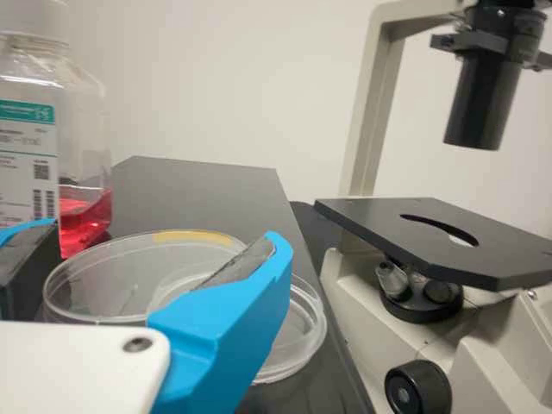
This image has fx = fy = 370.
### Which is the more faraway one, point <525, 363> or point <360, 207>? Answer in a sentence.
Point <360, 207> is more distant.

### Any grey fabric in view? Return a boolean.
false

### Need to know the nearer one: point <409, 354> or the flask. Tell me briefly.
Looks like the flask.

